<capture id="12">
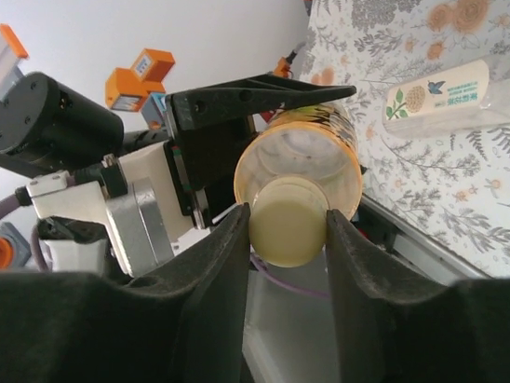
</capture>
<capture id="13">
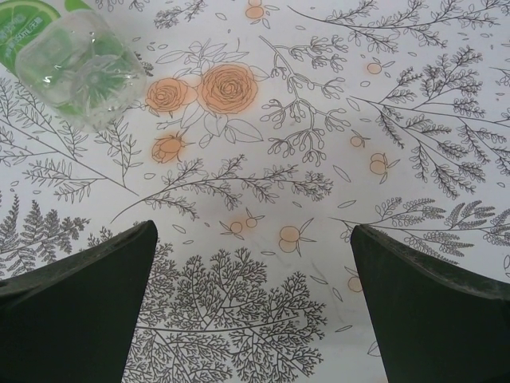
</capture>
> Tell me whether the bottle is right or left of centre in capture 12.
Right
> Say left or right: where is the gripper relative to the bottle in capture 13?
Right
